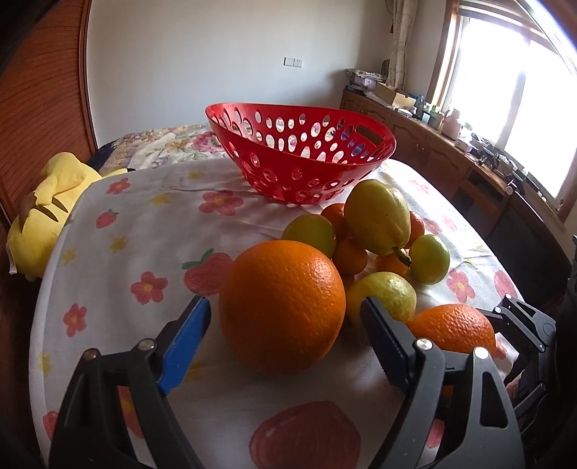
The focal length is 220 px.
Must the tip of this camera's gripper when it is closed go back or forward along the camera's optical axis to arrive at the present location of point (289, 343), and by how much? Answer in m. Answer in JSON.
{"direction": "back", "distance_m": 0.034}

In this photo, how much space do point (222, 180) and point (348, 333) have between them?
0.814 feet

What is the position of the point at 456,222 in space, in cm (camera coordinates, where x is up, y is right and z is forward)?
(3.1, 30.9, 31.7)

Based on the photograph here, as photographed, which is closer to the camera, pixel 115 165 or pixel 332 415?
pixel 332 415

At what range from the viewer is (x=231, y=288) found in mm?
110

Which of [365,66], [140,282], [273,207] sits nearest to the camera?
[140,282]

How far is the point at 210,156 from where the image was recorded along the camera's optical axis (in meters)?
0.889

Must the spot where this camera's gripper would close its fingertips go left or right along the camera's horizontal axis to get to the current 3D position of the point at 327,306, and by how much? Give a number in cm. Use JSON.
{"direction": "right", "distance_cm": 2.0}

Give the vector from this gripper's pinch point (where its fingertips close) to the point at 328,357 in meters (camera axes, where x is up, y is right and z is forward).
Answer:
(-0.055, 0.032, 0.019)

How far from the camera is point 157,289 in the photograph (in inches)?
6.57

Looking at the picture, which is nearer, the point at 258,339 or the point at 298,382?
the point at 258,339

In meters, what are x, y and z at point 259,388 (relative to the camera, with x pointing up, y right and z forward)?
(-0.102, -0.019, 0.126)

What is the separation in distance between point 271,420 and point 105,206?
1.034 ft

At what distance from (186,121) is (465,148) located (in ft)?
7.246

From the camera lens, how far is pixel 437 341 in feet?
0.298

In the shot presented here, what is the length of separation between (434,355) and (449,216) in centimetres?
37.3

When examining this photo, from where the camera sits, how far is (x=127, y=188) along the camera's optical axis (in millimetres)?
259

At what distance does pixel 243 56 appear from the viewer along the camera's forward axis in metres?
1.382

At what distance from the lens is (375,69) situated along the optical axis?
1698 mm

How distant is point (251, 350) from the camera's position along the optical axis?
0.329ft

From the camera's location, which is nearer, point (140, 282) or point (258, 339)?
point (258, 339)

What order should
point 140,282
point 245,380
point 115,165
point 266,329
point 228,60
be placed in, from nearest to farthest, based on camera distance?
point 266,329 < point 245,380 < point 140,282 < point 115,165 < point 228,60

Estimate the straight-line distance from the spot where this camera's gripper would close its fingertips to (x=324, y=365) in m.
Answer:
0.067

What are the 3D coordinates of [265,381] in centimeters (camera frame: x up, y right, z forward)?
(-9.9, -1.5, 13.1)

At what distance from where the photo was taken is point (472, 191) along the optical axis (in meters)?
0.915

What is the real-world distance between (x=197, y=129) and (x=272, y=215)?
1142 mm

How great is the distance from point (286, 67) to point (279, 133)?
1.830 m
